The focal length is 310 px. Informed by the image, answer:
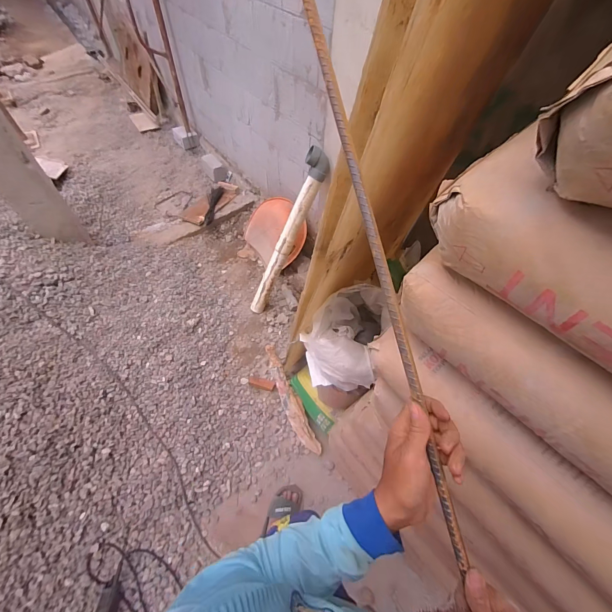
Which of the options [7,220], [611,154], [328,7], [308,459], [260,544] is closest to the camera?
[611,154]

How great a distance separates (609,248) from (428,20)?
0.821ft

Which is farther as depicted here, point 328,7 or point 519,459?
point 328,7

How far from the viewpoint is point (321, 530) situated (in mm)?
357

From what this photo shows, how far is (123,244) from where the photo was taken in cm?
217.0

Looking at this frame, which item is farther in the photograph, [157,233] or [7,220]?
[157,233]

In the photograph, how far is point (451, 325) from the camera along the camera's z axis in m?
0.40

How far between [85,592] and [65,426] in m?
0.53

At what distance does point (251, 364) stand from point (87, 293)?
2.992ft

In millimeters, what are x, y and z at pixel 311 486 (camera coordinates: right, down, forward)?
(22, 772, 1333)

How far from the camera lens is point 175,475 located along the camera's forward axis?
1.25m

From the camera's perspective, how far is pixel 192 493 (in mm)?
1243

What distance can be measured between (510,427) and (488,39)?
537 millimetres

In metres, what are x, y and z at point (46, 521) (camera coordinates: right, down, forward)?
(-0.837, 0.696, 1.004)

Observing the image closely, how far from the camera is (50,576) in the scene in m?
0.96

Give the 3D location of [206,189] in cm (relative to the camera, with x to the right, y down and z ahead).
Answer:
(-80.8, -94.7, 253.0)

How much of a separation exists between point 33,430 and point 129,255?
3.743 ft

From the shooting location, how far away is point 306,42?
4.179 feet

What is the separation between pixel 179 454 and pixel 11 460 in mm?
536

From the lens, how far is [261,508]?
1.25m

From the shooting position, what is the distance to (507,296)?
322 mm

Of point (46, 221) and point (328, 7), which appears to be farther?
point (46, 221)

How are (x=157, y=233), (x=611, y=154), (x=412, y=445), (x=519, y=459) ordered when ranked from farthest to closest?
(x=157, y=233) → (x=519, y=459) → (x=412, y=445) → (x=611, y=154)
